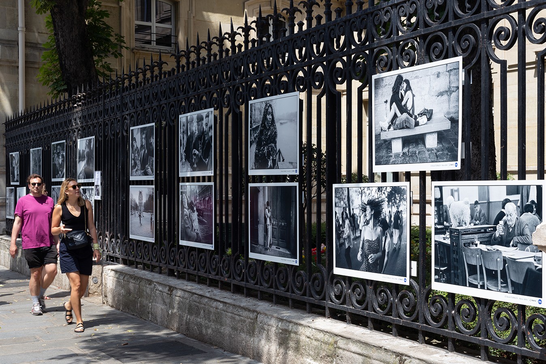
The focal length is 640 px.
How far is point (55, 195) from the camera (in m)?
12.945
